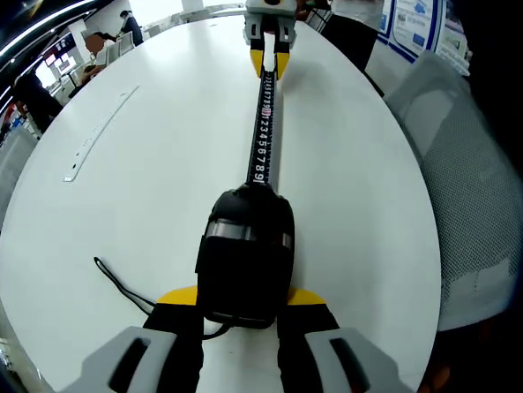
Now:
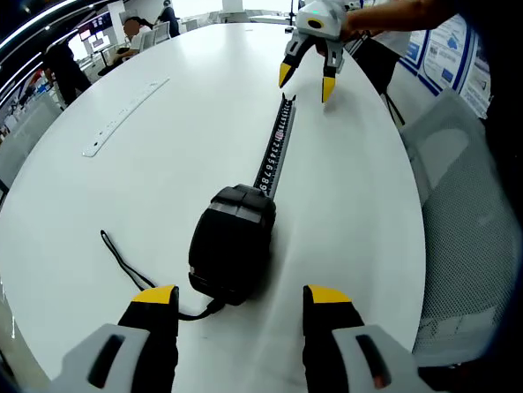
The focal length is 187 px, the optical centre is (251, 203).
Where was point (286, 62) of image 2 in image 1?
[254, 48]
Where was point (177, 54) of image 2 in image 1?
[144, 61]
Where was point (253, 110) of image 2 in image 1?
[231, 103]
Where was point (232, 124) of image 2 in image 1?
[211, 119]
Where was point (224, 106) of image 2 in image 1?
[200, 103]
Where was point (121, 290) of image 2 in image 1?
[127, 317]
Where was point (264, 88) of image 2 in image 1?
[236, 81]
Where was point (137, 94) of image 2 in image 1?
[109, 108]
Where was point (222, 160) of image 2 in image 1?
[208, 159]
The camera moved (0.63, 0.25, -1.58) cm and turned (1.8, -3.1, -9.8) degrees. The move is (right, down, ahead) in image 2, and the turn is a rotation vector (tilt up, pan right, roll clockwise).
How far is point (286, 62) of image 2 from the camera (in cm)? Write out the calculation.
Match in image 1: (254, 48)
Lens distortion: too large to triangulate
Depth by eye ≈ 25.5 cm
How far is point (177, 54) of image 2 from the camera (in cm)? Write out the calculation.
Match in image 1: (144, 61)
Lens distortion: too large to triangulate
Depth by eye ≈ 52.8 cm
